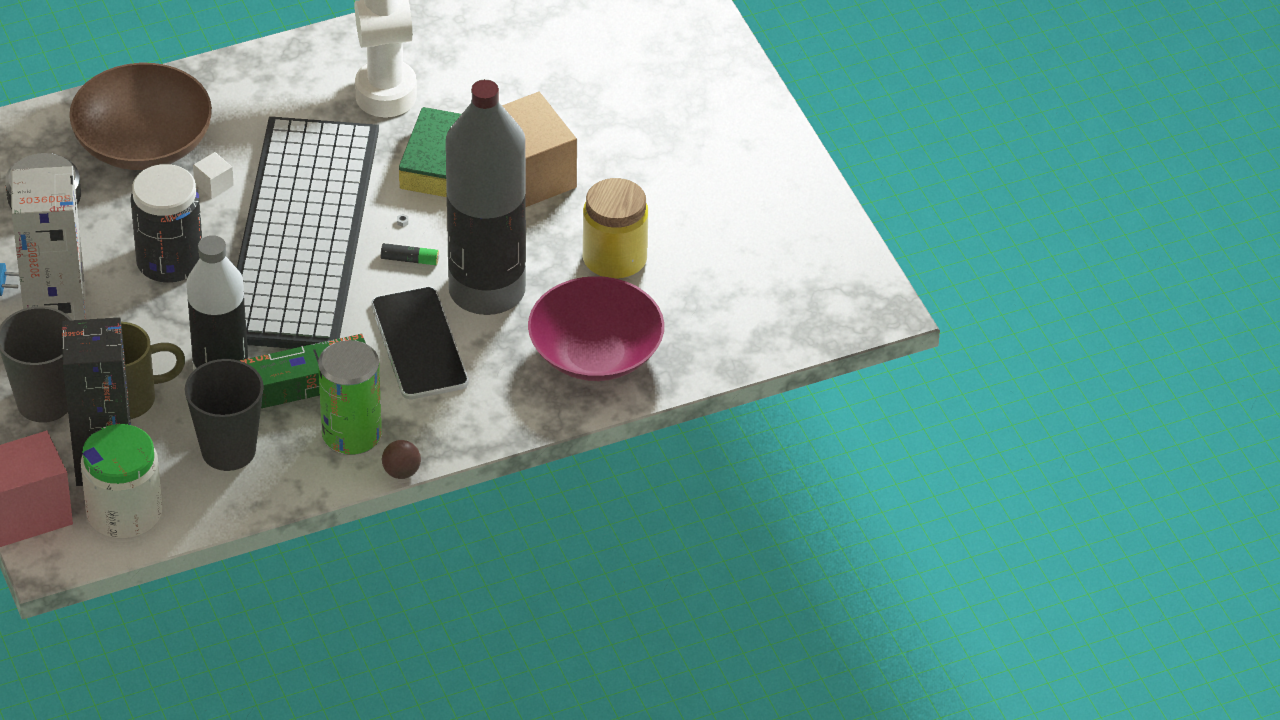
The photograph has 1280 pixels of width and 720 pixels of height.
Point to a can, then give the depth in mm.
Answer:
(350,397), 4934 mm

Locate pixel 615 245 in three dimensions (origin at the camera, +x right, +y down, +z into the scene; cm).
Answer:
(-2.8, -12.9, 515.1)

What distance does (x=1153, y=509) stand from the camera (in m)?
6.120

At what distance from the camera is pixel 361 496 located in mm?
4967

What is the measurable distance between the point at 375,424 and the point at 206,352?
0.694 feet

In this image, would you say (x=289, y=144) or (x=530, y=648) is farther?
(x=530, y=648)

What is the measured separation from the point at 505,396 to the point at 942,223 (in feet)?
5.063

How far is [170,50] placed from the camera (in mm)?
6699

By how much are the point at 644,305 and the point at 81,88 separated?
736 mm

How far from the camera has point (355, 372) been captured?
16.162 feet

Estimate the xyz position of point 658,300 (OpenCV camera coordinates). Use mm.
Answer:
(21, -68, 5176)

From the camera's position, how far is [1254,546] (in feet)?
19.944

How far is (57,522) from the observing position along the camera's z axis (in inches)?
193.66

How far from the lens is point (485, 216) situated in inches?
198.45

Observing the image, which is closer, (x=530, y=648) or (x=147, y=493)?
(x=147, y=493)

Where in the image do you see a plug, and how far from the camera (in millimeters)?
(3, 278), 5164 millimeters

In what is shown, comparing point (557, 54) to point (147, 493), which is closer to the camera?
point (147, 493)

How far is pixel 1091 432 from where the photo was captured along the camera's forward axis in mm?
6214

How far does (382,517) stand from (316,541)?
9.6cm
